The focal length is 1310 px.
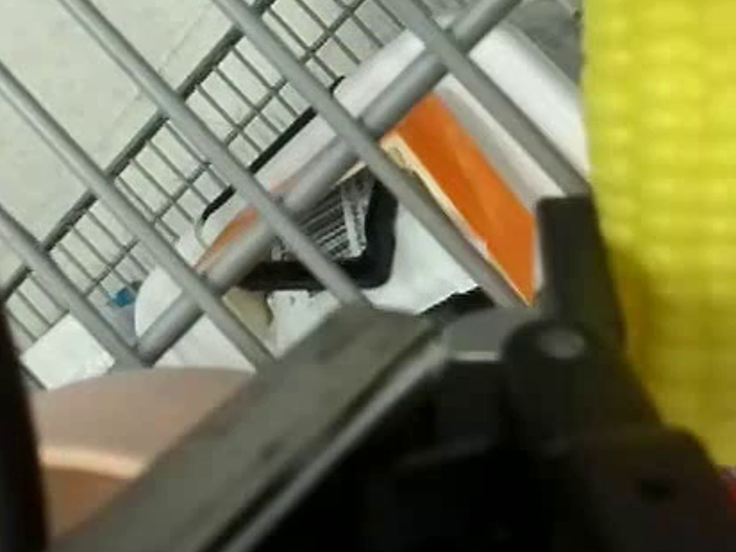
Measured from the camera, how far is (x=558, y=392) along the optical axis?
0.386 feet

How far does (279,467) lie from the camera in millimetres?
108

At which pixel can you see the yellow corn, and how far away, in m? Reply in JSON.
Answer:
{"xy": [722, 41], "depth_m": 0.139}

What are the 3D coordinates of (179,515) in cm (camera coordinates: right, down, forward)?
(-1.4, 1.8, 10.3)

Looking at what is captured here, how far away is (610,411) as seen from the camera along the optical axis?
0.115m

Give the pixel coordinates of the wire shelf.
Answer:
[470,24]

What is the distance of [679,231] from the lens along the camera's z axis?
0.483ft

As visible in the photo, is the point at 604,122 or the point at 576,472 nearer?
the point at 576,472

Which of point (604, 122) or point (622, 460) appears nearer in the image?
point (622, 460)

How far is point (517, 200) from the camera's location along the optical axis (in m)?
0.610

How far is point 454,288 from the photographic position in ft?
1.932

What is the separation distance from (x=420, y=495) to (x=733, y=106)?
5.6 cm

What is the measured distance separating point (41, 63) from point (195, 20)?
14.7cm

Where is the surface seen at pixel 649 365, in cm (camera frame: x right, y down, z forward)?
(3.4, 1.1, 15.7)

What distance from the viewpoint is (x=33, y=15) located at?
3.489ft

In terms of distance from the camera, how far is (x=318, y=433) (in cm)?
11.2
